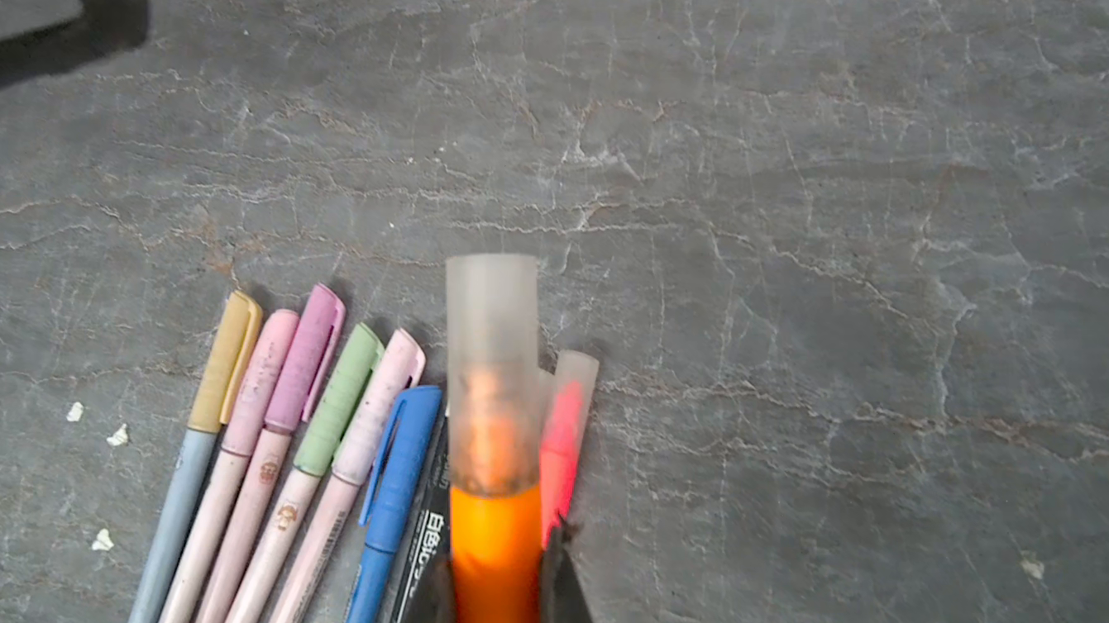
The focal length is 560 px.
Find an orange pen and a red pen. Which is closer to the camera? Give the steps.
Orange pen: pixel (492, 283), depth ≈ 9.0 cm
Red pen: pixel (575, 366), depth ≈ 20.8 cm
Comparison: 9.0 < 20.8
Closer: orange pen
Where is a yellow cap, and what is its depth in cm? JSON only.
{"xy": [244, 315], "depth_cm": 24.9}
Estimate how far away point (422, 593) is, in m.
0.084
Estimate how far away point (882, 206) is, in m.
0.212
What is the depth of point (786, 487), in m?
0.189
